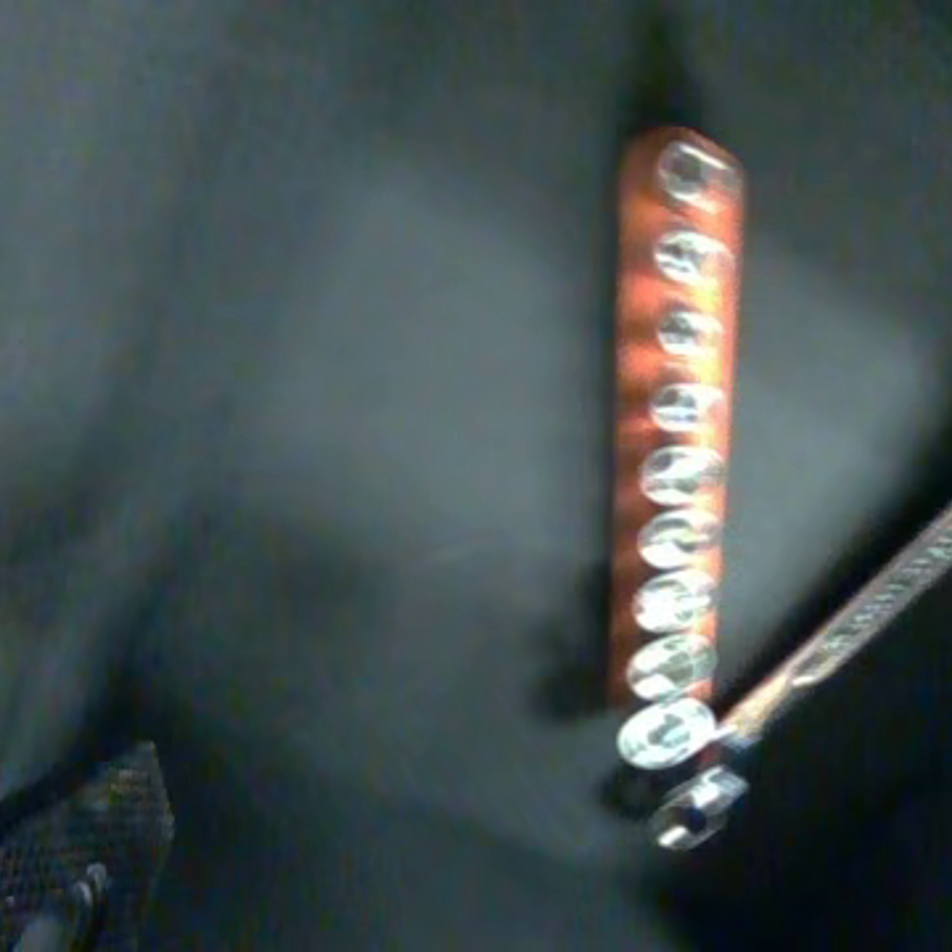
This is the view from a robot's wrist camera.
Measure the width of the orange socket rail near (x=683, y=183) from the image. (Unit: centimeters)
About 2.1 cm across.
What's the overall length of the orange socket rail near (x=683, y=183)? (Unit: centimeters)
Looks like 11.1 cm.
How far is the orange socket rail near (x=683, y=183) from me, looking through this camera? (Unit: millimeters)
143 mm, roughly.
